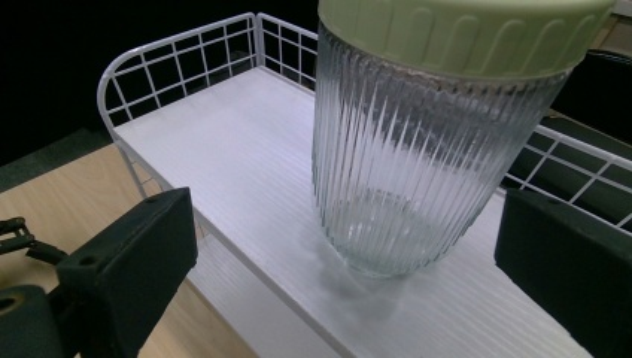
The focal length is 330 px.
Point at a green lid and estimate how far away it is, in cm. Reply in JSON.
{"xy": [486, 39], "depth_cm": 7.1}
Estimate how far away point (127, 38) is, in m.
1.10
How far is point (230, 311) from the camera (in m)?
0.34
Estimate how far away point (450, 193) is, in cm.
10.6
